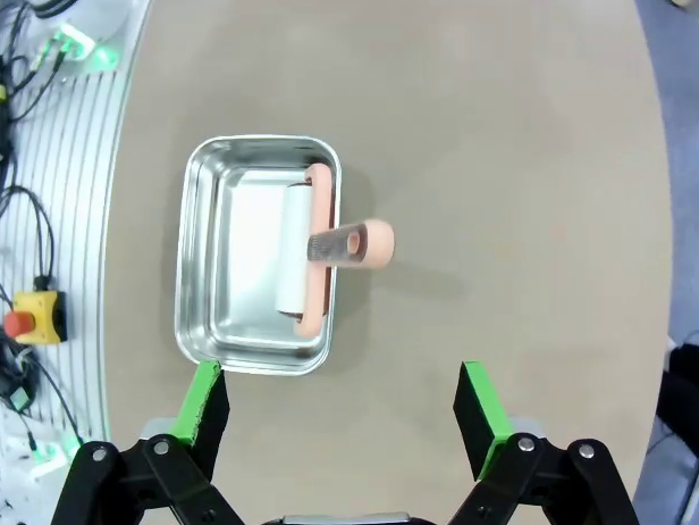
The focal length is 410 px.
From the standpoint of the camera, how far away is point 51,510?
0.406 meters

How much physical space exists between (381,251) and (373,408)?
20.4 cm

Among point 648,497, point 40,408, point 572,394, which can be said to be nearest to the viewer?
point 572,394

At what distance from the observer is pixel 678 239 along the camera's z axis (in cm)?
113.3

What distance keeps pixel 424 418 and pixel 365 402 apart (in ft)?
0.185

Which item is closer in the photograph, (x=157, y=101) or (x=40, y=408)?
(x=157, y=101)

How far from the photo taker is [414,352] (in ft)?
1.161

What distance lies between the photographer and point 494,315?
351 millimetres

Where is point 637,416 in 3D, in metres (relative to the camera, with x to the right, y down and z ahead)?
(0.306, 0.162, 0.338)

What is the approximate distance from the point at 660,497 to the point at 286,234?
180.4 centimetres

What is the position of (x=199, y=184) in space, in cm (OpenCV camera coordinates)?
(-12.7, -6.6, 32.8)

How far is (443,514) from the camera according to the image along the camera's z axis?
1.139ft

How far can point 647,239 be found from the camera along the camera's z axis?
0.345 meters

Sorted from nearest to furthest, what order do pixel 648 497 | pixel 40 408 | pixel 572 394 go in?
1. pixel 572 394
2. pixel 40 408
3. pixel 648 497

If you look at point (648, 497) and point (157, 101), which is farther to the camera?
point (648, 497)

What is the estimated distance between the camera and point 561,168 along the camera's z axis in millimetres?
352

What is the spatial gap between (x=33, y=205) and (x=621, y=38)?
0.869 m

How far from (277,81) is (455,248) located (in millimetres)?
232

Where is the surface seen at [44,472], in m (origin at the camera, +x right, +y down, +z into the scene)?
(-0.474, 0.323, 0.449)

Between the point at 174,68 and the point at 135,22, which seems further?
the point at 135,22

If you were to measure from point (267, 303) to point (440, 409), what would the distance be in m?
0.184

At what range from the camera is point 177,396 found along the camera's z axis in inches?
14.30

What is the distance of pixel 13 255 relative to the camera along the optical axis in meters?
0.535
